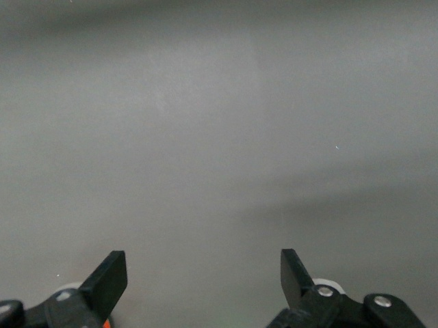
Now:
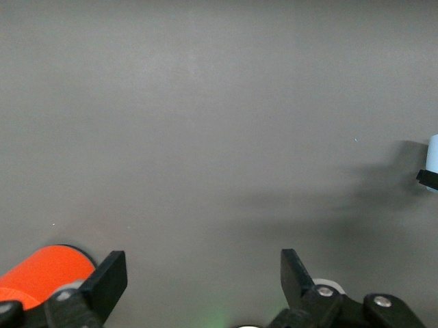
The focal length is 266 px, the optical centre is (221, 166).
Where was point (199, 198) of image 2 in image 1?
[191, 229]
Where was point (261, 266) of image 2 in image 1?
[264, 287]
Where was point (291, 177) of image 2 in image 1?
[278, 194]
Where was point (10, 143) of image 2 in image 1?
[5, 205]
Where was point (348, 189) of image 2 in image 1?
[338, 197]
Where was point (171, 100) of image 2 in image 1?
[147, 139]
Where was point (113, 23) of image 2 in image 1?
[79, 76]
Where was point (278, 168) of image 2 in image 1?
[264, 188]
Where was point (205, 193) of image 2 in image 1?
[196, 223]
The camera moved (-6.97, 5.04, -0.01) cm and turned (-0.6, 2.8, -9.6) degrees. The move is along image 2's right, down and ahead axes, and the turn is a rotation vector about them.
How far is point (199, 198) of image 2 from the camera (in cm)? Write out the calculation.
In image 1: (191, 229)
Lens distortion: small
Corrected for the turn = (191, 229) rotated by (0.6, -2.8, 9.6) degrees = (168, 220)
Shift in x = 168 - 199 = -31 px
Pixels from centre = 168 - 221 = -53 px
Depth = (focal length * move right - pixels from centre * move ahead) / shift = (266 * (-6.97) - (-53) * (-0.01)) / (-31) = (-1854.02 - 0.53) / (-31) = -1854.55 / (-31) = 59.8 cm
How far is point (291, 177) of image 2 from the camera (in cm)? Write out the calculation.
In image 1: (278, 194)
Lens distortion: small
Corrected for the turn = (278, 194) rotated by (0.6, -2.8, 9.6) degrees = (259, 199)
Shift in x = 259 - 291 = -32 px
Pixels from centre = 259 - 221 = 38 px
Depth = (focal length * move right - pixels from centre * move ahead) / shift = (266 * (-6.97) - 38 * (-0.01)) / (-32) = (-1854.02 - (-0.38)) / (-32) = -1853.64 / (-32) = 57.9 cm
